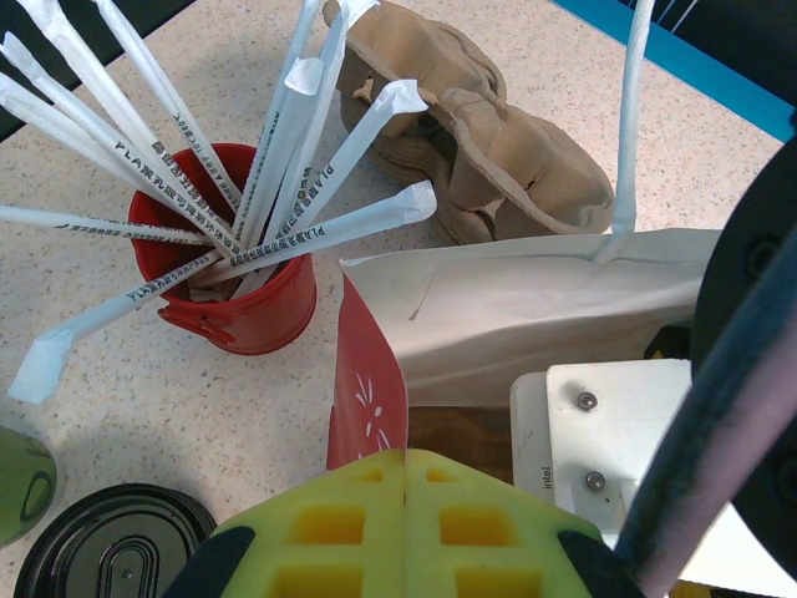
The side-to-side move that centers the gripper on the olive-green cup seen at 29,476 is twenty-one centimetres left.
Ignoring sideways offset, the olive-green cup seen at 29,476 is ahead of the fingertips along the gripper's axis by twelve centimetres.
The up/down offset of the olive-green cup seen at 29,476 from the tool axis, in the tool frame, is fourteen centimetres down.
